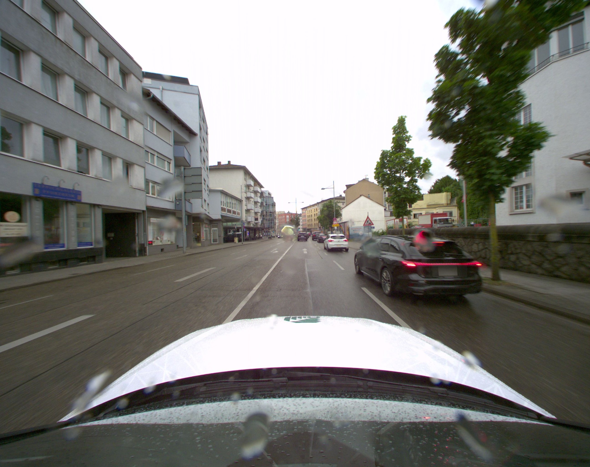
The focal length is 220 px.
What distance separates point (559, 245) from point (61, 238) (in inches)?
873

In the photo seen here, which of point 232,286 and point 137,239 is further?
point 137,239

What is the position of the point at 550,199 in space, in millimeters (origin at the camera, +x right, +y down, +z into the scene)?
(16596, -2112, 14546)

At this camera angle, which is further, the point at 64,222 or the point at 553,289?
the point at 64,222

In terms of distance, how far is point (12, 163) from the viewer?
9.55 metres

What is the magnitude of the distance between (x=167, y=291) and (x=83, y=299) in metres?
1.92

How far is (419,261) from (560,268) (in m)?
5.09

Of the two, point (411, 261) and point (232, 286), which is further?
point (232, 286)

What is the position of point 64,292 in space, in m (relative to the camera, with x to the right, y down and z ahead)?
(-7.22, 1.81, 6.78)

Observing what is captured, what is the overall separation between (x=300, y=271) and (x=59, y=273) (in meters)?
11.5

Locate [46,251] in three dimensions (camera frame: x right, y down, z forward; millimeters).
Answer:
(-12506, 959, 10929)

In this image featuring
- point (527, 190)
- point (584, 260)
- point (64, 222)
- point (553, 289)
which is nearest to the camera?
point (553, 289)

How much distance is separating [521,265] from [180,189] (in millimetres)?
23260

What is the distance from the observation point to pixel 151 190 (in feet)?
62.4

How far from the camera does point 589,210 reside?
526 inches

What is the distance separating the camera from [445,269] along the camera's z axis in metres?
4.39

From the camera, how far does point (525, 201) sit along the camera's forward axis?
53.8 feet

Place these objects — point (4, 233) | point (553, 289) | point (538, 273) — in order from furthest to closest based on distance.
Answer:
point (4, 233), point (538, 273), point (553, 289)

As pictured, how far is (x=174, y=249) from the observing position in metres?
21.8

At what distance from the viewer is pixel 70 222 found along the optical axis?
12.1 meters

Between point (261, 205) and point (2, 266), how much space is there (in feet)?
193

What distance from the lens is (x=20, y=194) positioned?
984 cm

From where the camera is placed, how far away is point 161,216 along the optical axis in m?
20.0
